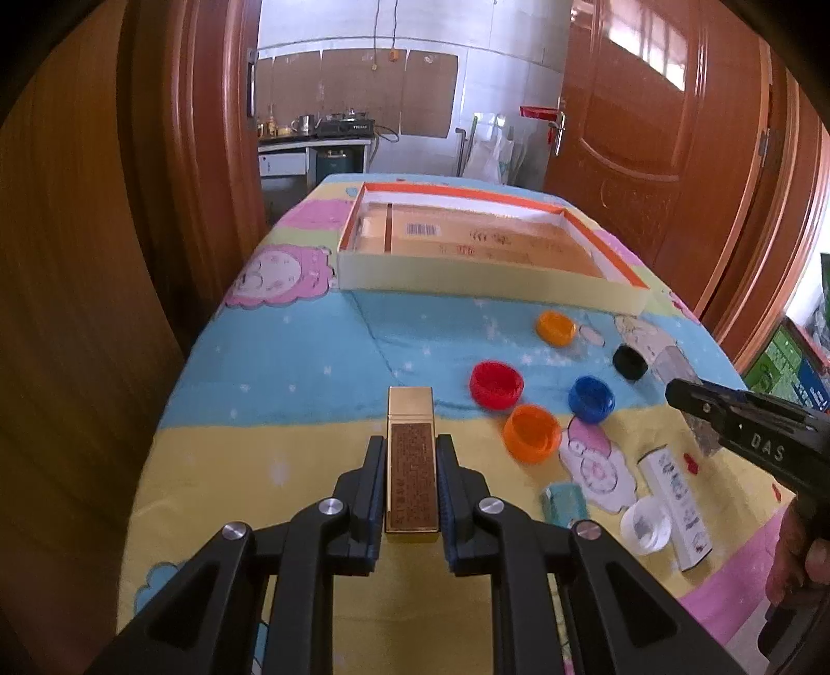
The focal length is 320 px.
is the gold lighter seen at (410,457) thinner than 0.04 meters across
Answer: Yes
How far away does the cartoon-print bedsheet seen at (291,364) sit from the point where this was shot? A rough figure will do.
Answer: Approximately 7 inches.
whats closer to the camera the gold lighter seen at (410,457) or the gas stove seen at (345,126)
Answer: The gold lighter is closer to the camera.
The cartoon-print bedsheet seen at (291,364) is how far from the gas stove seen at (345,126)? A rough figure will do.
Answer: Roughly 66 inches.
